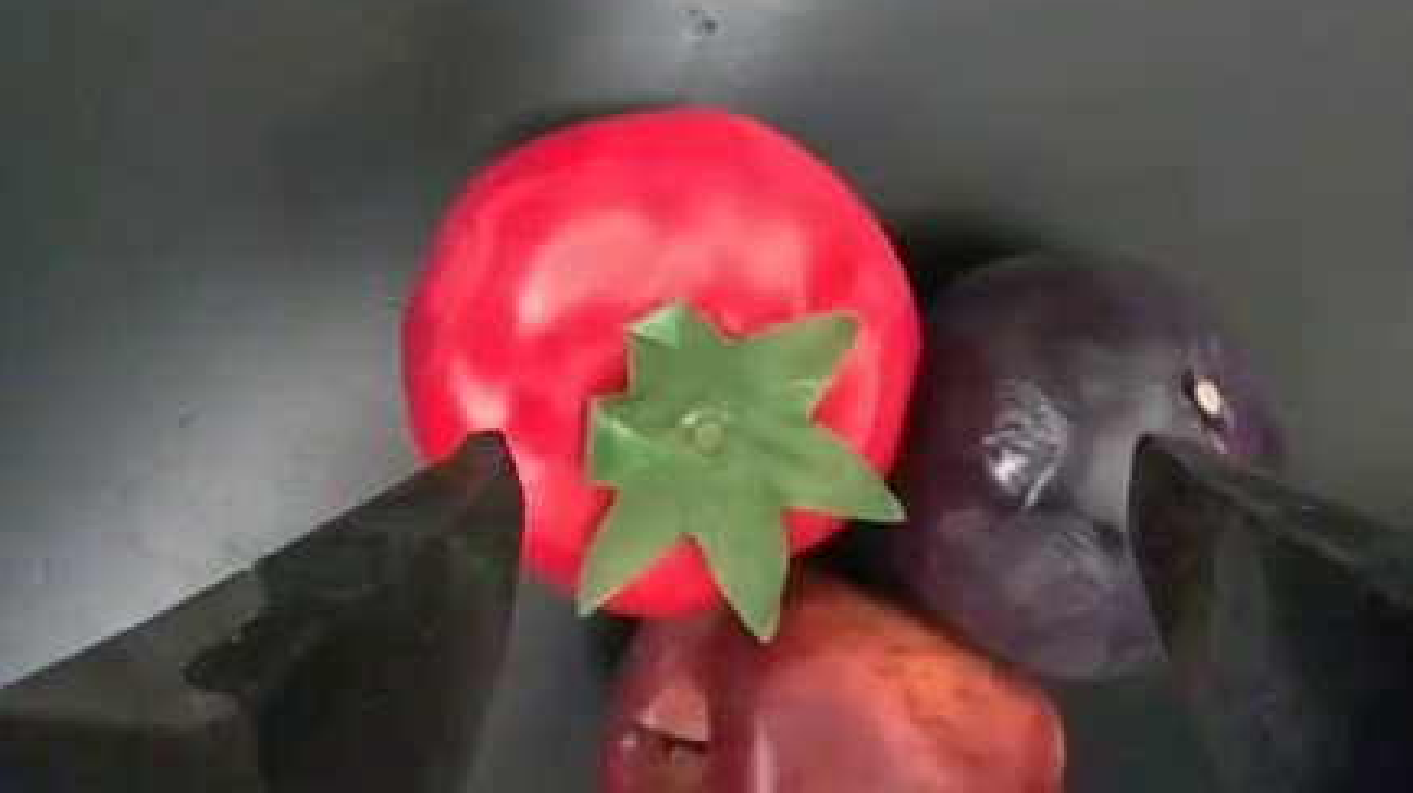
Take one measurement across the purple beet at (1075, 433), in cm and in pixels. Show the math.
Real size ≈ 6.0 cm
Opposite edges: (958, 627), (1168, 282)
Apparent size = sqrt((1168 - 958)^2 + (627 - 282)^2) = 404 px
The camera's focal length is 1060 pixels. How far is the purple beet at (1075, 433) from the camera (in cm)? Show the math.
Depth = focal length * real size / apparent size = 1060 * 6.0 / 404 = 15.7 cm
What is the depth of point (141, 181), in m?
0.16
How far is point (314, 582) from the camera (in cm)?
7.2
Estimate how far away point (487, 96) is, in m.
0.17
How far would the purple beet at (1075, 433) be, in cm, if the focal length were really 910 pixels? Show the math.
Depth = focal length * real size / apparent size = 910 * 6.0 / 404 = 13.5 cm
